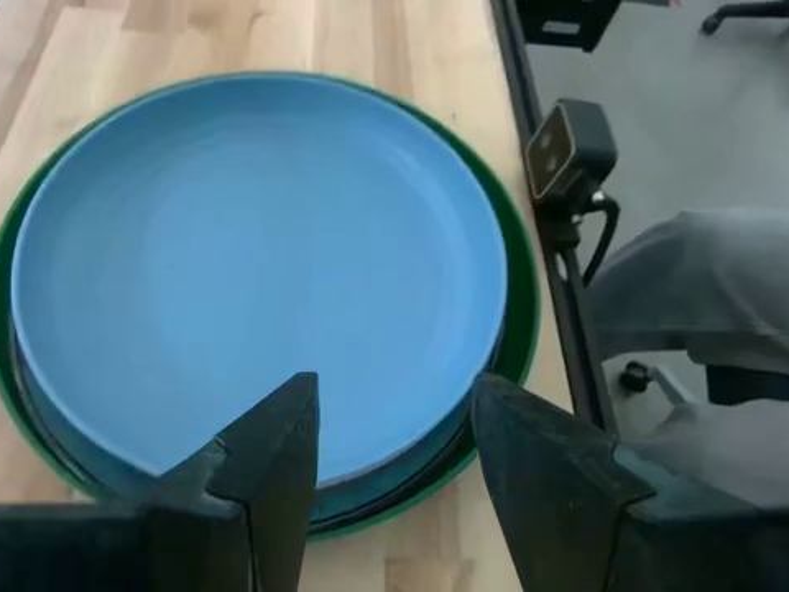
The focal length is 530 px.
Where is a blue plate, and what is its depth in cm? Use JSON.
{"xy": [258, 240], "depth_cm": 24.9}
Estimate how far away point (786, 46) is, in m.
1.803
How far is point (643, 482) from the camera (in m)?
0.063
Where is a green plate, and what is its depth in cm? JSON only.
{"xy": [515, 352], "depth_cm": 23.7}
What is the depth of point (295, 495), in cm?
7.9
